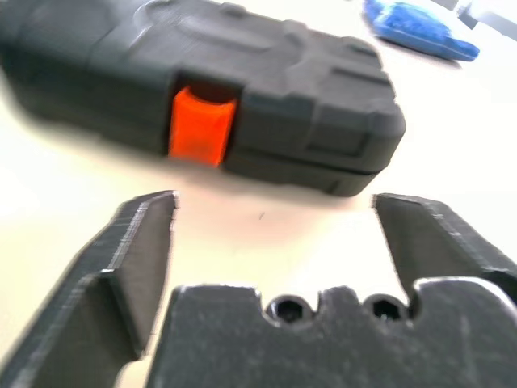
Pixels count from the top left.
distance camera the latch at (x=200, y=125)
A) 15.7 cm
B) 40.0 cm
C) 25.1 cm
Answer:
A
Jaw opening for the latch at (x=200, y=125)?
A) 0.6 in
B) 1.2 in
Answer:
B
